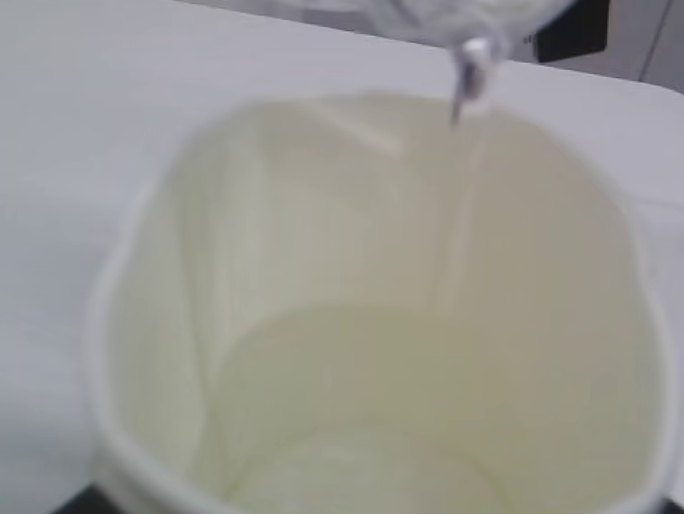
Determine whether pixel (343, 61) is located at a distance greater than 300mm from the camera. yes
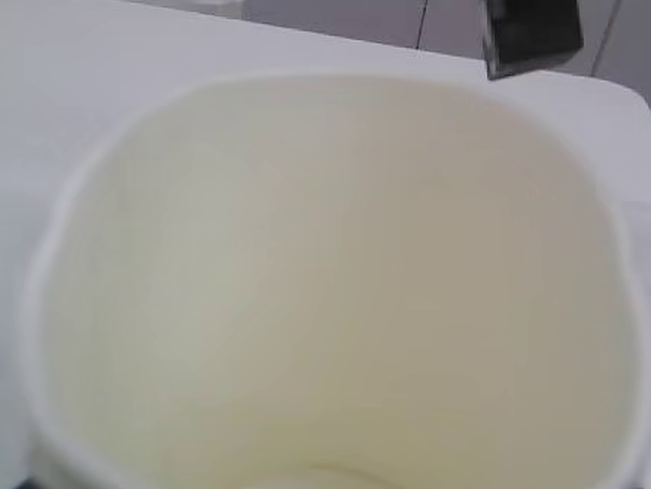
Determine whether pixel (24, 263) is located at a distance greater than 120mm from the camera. yes
